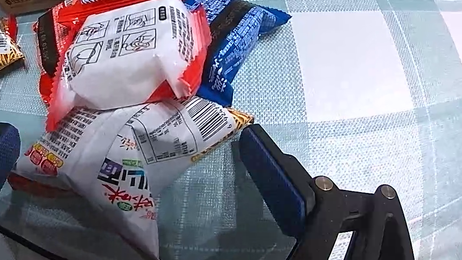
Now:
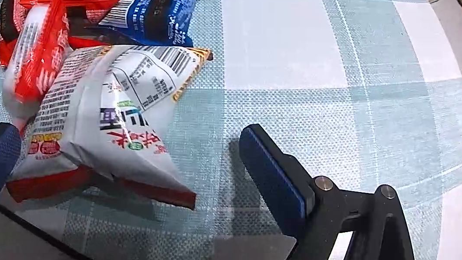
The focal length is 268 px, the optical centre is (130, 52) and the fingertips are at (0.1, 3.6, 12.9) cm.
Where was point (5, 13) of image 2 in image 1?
[44, 40]
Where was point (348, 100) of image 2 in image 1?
[414, 122]
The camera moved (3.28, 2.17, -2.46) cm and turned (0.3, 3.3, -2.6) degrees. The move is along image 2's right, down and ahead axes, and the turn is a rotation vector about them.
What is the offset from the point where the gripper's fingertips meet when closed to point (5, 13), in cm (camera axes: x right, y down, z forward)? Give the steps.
Match in image 1: (44, 40)
Lens distortion: too large to triangulate
Estimated depth ≈ 19.9 cm
Right of the camera ≈ -10.2 cm
Down from the camera ≈ -3.2 cm
Offset = (right, down, depth) − fingertips = (-10.2, -3.2, 19.9) − (0.1, 3.6, 12.9) = (-10.3, -6.8, 7.0) cm
If I closed now, would that point be between the fingertips? no
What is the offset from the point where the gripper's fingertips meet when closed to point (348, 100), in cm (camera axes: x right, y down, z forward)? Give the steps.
Match in image 1: (414, 122)
Lens distortion: too large to triangulate
Estimated depth ≈ 12.0 cm
Right of the camera ≈ 13.2 cm
Down from the camera ≈ 2.9 cm
Offset = (right, down, depth) − fingertips = (13.2, 2.9, 12.0) − (0.1, 3.6, 12.9) = (13.1, -0.7, -0.9) cm
If I closed now, would that point be between the fingertips? no
